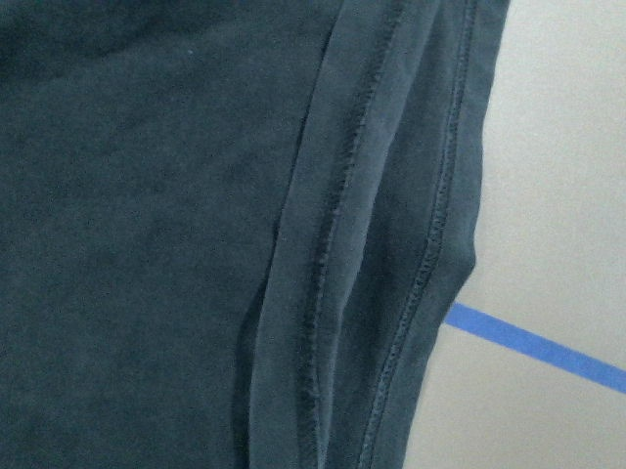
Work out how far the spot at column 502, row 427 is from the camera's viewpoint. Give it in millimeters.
Roughly 187 mm.
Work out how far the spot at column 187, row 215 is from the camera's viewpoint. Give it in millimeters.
Roughly 147 mm.
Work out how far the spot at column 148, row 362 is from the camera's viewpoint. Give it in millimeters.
Roughly 144 mm.
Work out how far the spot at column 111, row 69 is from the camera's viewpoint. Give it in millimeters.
Roughly 142 mm.
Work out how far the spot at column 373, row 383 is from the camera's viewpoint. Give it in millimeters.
Roughly 166 mm.
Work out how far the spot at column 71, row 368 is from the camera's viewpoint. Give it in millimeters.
Roughly 137 mm.
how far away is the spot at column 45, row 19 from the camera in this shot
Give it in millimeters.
Roughly 137 mm.
